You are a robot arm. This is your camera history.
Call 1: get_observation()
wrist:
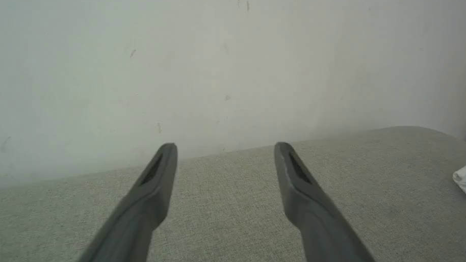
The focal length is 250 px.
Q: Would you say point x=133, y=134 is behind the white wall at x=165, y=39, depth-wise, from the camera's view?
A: Yes
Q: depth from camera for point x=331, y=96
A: Approx. 20.9 inches
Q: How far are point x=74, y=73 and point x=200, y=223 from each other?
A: Approx. 10.9 inches
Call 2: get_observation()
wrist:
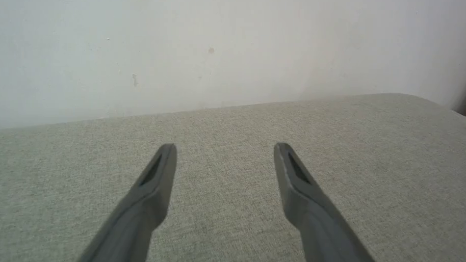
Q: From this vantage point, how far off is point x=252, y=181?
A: Approx. 8.5 inches
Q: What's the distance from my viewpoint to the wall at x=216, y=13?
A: Approx. 14.7 inches
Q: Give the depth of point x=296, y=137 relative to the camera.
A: Approx. 11.0 inches
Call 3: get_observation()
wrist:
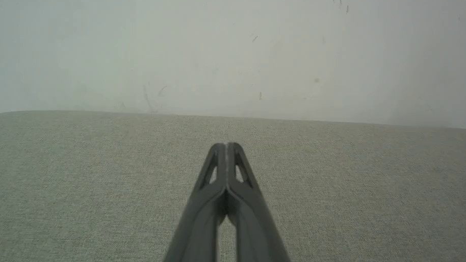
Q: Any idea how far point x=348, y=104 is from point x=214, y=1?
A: Approx. 15.4 inches
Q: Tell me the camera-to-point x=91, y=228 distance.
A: Approx. 9.0 inches
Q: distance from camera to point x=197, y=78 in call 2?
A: Approx. 17.0 inches
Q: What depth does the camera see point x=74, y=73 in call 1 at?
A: Approx. 13.7 inches
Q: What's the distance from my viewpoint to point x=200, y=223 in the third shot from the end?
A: Approx. 9.6 inches
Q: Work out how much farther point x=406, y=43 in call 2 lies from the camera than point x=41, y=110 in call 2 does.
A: Approx. 7.5 inches
